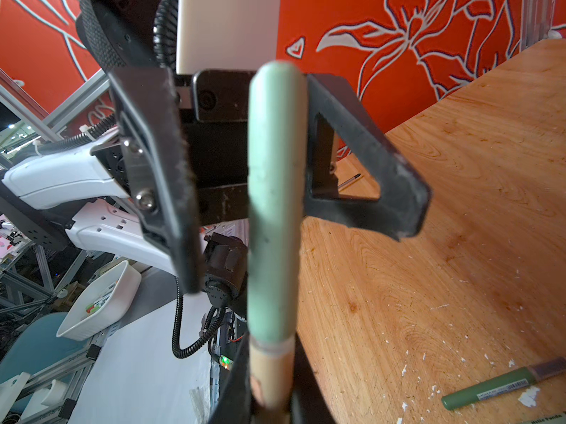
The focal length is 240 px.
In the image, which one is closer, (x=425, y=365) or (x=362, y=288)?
(x=425, y=365)

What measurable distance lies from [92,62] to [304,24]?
44.2 cm

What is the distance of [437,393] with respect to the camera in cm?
25.7

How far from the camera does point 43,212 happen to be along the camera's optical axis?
29.9cm

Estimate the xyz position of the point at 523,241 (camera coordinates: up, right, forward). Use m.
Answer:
(-0.034, 0.296, 0.309)

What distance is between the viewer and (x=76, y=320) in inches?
26.91

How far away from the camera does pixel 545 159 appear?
1.192ft

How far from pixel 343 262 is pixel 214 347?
0.267 m

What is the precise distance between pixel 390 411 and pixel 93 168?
42.3 cm

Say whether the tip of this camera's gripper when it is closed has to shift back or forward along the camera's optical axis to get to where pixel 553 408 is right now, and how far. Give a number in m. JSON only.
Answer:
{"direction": "forward", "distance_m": 0.122}

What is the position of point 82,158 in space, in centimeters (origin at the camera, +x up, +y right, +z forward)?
(5.9, -23.7, 26.7)

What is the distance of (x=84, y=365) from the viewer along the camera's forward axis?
0.575 metres

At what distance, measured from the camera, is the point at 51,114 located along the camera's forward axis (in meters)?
0.475

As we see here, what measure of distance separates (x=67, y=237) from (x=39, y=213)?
4.3 centimetres

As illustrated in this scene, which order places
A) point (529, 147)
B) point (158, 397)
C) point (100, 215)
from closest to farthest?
point (100, 215) < point (529, 147) < point (158, 397)

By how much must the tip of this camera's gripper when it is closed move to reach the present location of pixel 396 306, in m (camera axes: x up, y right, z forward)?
(-0.069, 0.156, 0.233)

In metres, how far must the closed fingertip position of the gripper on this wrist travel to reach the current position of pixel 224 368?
0.359

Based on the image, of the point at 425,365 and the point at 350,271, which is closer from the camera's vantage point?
the point at 425,365

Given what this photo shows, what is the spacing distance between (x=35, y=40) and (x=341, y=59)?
0.621m

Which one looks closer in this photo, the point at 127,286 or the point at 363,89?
the point at 363,89

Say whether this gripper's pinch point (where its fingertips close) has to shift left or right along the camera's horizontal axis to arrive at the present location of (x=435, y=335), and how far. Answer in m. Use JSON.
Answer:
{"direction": "right", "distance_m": 0.182}

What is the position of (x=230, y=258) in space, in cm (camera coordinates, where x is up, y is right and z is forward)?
(-6.5, -8.1, 35.9)

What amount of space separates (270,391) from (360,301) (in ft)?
1.068

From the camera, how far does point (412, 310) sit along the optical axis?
1.043ft

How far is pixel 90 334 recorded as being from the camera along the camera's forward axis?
2.095 feet

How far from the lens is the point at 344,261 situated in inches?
16.35

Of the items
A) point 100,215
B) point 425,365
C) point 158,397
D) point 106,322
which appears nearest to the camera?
point 425,365
